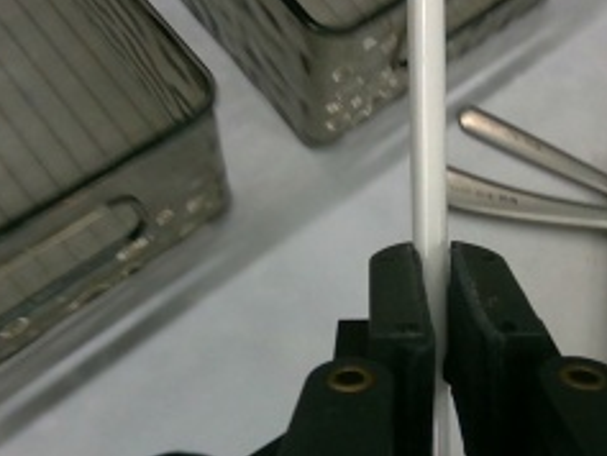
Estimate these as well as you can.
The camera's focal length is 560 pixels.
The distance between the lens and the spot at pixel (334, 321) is 8.4 inches.
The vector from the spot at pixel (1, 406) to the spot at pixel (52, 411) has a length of 0.6 inches.
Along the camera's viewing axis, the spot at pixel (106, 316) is 8.3 inches out.
